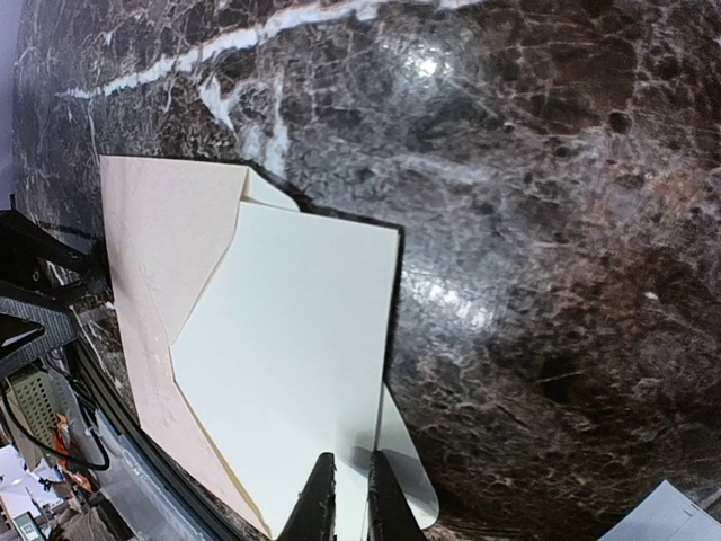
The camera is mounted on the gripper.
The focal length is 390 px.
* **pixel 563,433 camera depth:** 0.063 m.
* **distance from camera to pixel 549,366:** 0.063 m.
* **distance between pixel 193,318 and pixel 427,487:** 0.093 m.
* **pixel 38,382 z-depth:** 0.524 m.
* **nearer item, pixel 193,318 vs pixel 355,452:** Pixel 355,452.
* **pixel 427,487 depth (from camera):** 0.086 m.
